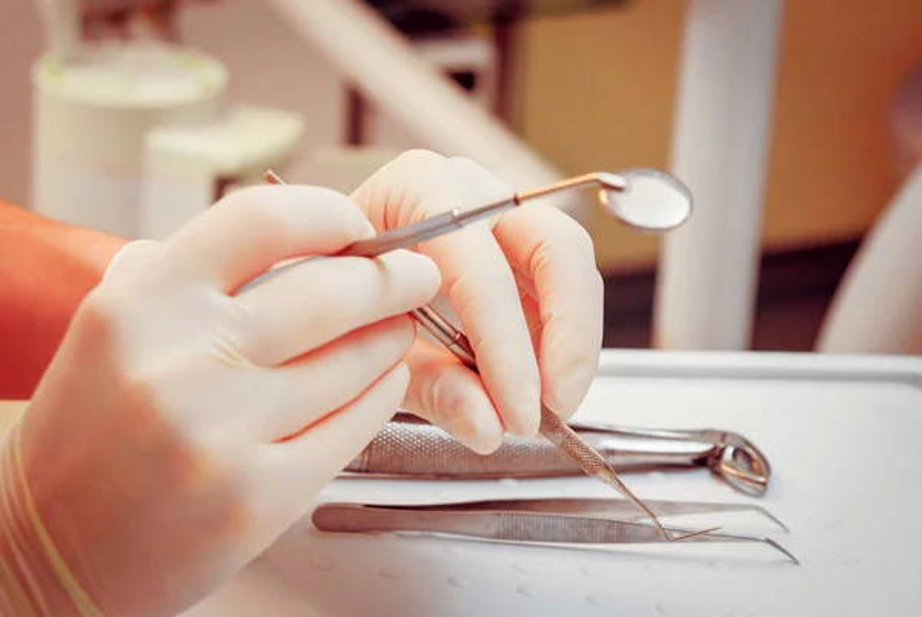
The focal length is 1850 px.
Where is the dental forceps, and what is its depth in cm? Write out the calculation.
Location: (520, 522)
Opposite edges: (312, 517), (796, 559)
Apparent size = √((796 - 312)² + (559 - 517)²) = 486 px
Physical size ≈ 14.1 cm
Depth = focal length × physical size / apparent size = 1850 × 14.1 / 486 = 53.7 cm
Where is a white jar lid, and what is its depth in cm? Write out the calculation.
Location: (132, 76)
Opposite edges: (36, 76), (226, 76)
Apparent size = 226 - 36 = 190 px
Physical size ≈ 10.6 cm
Depth = focal length × physical size / apparent size = 1850 × 10.6 / 190 = 103.2 cm
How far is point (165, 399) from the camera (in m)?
0.435
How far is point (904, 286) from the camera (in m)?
0.808
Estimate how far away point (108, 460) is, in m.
0.437
